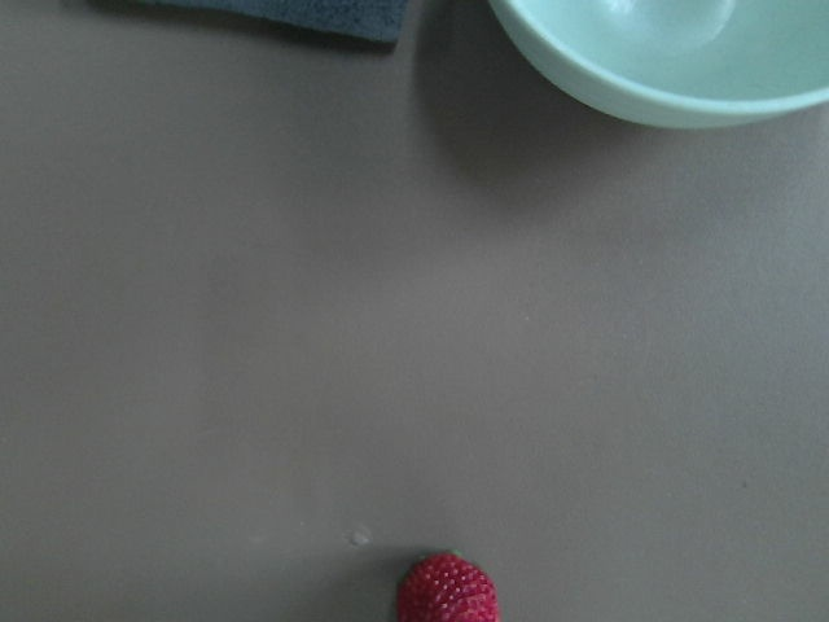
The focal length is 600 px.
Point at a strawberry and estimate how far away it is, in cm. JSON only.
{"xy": [444, 588], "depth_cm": 17.5}
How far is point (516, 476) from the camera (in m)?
0.197
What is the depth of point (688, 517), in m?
0.194
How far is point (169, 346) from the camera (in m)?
0.205
